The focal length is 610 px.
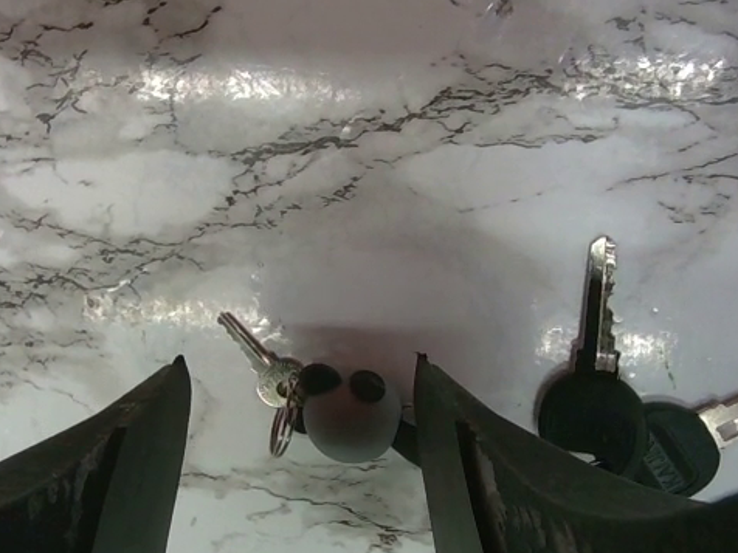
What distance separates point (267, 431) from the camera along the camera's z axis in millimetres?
187

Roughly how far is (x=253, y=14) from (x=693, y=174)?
0.116 m

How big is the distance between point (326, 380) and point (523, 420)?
58mm

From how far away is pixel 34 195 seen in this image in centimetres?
17.9

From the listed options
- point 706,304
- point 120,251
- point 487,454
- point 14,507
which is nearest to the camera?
point 14,507

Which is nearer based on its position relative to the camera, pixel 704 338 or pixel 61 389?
pixel 704 338

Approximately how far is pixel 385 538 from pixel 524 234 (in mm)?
104

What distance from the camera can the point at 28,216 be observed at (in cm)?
18.1

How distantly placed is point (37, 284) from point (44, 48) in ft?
0.234

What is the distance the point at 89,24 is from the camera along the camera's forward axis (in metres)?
0.163

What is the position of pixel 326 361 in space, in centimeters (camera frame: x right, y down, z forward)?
(-1.3, 2.5, 17.8)

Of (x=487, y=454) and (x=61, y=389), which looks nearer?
(x=487, y=454)

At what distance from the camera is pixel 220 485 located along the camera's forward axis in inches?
7.67

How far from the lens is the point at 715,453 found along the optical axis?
16.1 cm

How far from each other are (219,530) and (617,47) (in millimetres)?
184

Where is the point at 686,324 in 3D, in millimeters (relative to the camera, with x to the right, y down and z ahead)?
(80, 12, 160)

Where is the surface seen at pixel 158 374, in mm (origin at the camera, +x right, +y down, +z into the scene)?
(-45, 21, 126)

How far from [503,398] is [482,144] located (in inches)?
2.75

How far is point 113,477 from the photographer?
9.1 centimetres

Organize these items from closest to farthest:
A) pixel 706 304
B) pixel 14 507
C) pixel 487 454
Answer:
pixel 14 507
pixel 487 454
pixel 706 304

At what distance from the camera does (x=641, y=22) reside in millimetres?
144

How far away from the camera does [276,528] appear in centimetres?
19.6

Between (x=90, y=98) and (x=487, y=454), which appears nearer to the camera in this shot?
(x=487, y=454)
